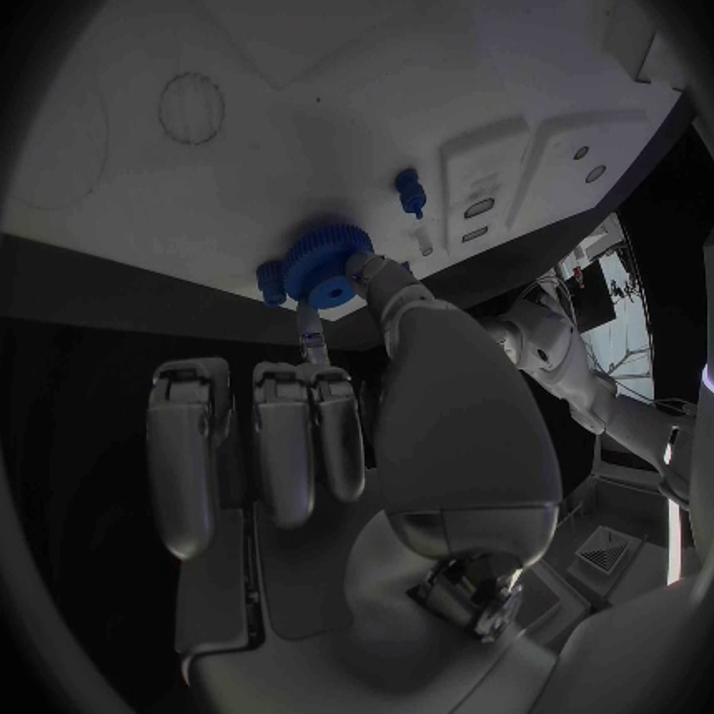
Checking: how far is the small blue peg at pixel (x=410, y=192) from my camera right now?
4.1 inches
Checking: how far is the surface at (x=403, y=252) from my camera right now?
7.6 inches
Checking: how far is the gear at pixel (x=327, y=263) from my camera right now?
5.3 inches
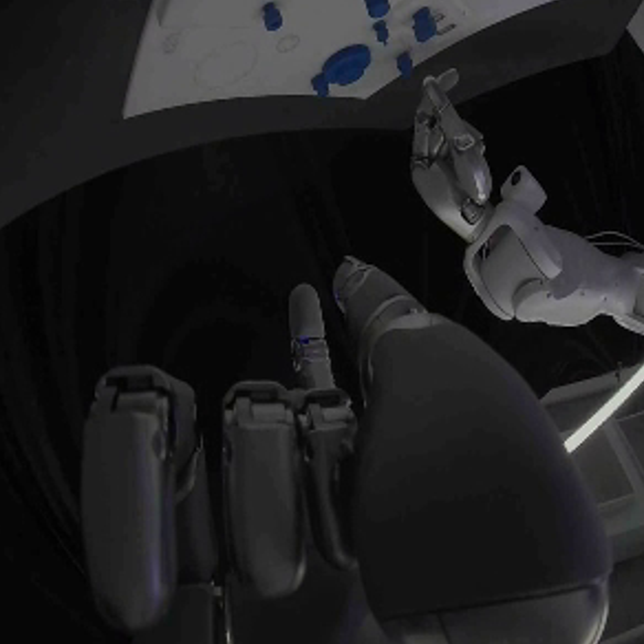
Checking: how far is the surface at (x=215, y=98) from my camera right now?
11.4 inches
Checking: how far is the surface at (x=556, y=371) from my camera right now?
41.2 inches
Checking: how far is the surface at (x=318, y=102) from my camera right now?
16.7 inches
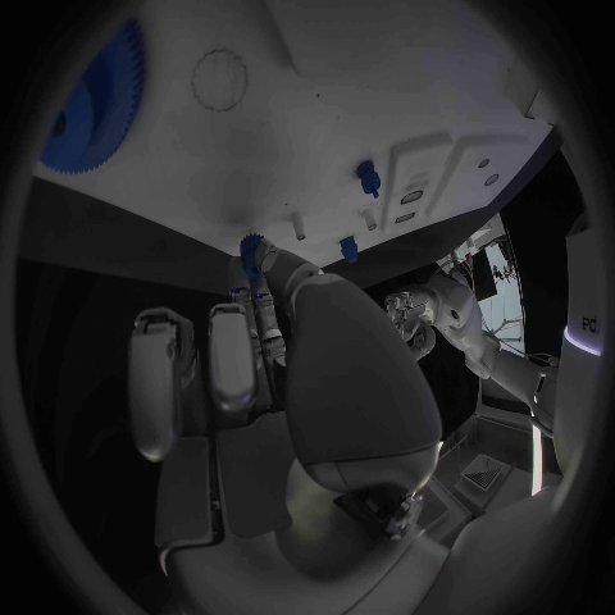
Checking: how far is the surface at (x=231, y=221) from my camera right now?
4.9 inches
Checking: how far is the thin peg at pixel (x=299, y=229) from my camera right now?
5.6 inches
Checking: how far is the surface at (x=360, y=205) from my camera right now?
6.2 inches
